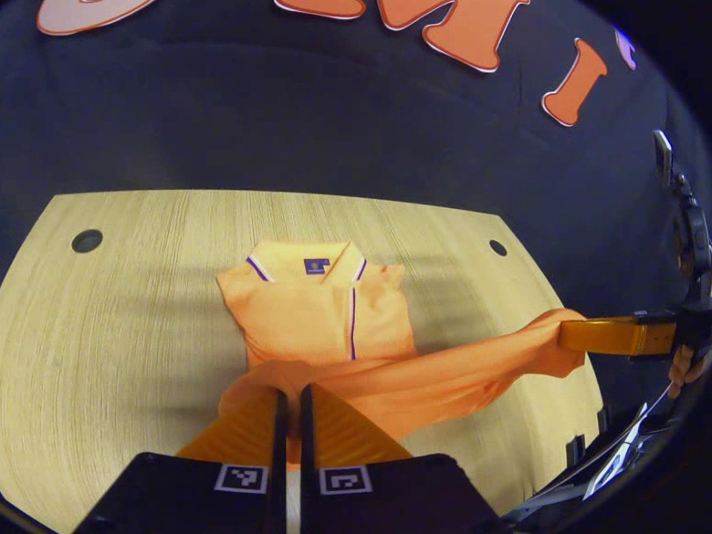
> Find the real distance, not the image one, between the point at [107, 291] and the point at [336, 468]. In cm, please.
39.6 cm
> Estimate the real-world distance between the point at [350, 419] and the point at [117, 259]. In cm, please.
42.3 cm
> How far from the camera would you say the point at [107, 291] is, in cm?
28.8 cm
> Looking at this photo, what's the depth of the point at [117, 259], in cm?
32.8 cm
